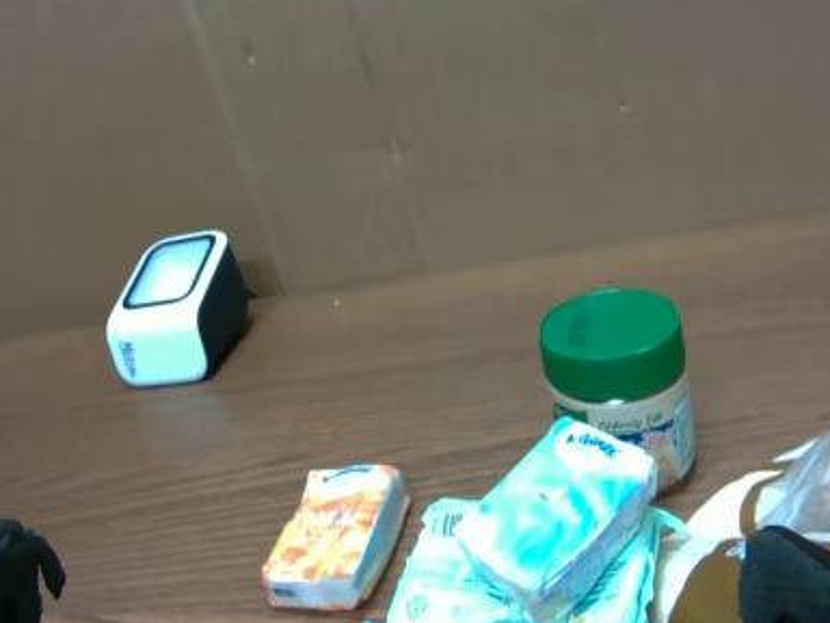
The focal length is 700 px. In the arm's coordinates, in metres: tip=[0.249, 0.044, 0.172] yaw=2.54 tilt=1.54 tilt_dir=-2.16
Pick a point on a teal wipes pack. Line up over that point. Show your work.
Teal wipes pack: pixel (459, 619)
Spot straight below the gripper: below the image
Gap right in the image ≈ -0.023 m
Gap up in the image ≈ 0.125 m
Image right, in the arm's axes = (cos(yaw), sin(yaw)) = (cos(2.54), sin(2.54)) = (-0.824, 0.566)
Image up, in the arm's axes = (-sin(yaw), cos(yaw)) = (-0.566, -0.824)
Move = gap right · image right + gap up · image up = -0.023 · (-0.824, 0.566) + 0.125 · (-0.566, -0.824) = (-0.052, -0.116) m
New position = tip + move = (0.249, 0.044) + (-0.052, -0.116) = (0.197, -0.072) m
Length of the move = √((-0.052)² + (-0.116)²) = 0.127 m
Already lined up (within 0.02 m)? 0.127 ≥ 0.02, so no
